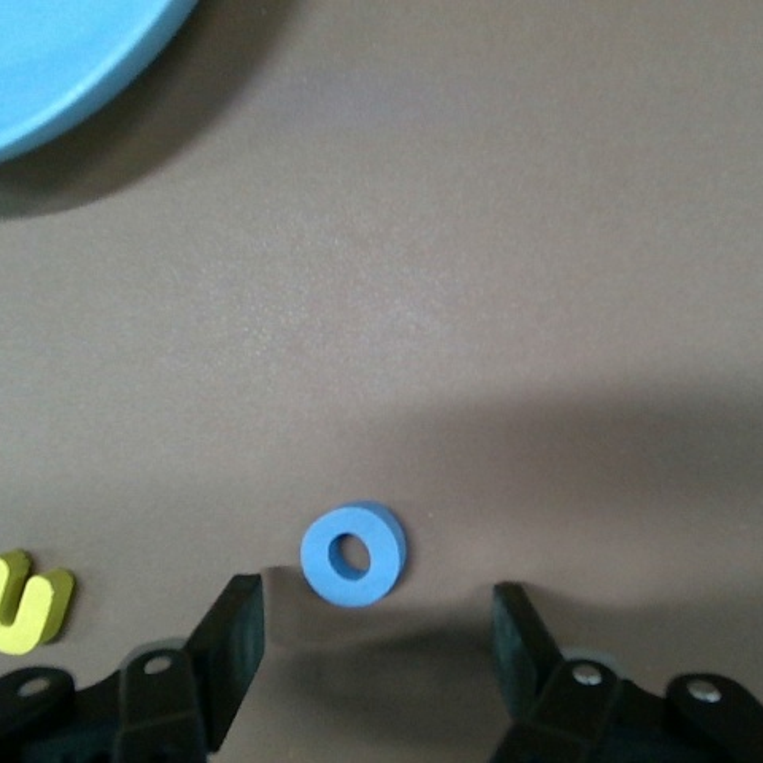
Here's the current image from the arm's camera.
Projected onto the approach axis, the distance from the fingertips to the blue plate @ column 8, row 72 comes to 1.7 cm.
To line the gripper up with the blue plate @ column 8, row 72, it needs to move 10.0 cm to the left.
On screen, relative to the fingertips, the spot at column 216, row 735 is lower.
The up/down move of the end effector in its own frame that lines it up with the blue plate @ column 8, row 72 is 14.2 cm up.
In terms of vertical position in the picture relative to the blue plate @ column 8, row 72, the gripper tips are further down.
